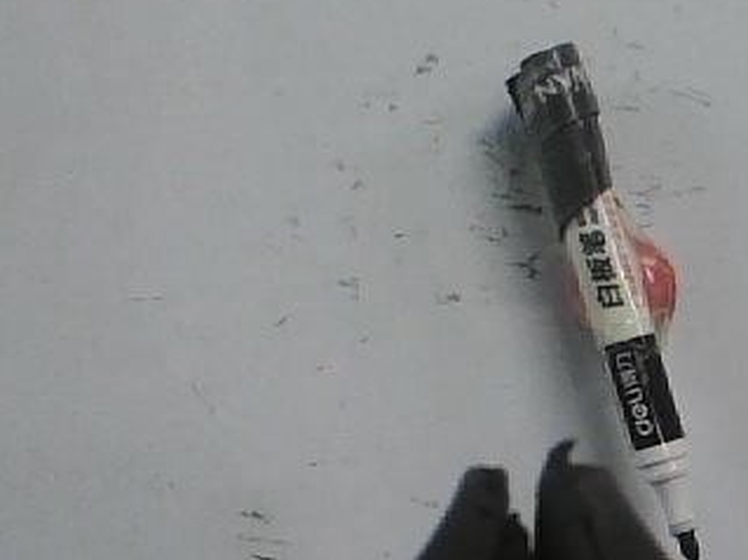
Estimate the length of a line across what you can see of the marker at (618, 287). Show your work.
Actual size ~ 12.1 cm
Endpoints: (538, 52), (689, 496)
Apparent size = sqrt((689 - 538)**2 + (496 - 52)**2) = 469 px
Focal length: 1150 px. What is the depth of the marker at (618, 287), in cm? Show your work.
Distance = focal length * actual size / apparent size = 1150 * 12.1 / 469 = 29.7 cm
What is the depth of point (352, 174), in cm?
32.6
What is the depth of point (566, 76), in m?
0.300
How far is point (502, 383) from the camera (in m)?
0.321
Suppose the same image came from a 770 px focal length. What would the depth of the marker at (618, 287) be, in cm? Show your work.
Distance = focal length * actual size / apparent size = 770 * 12.1 / 469 = 19.9 cm
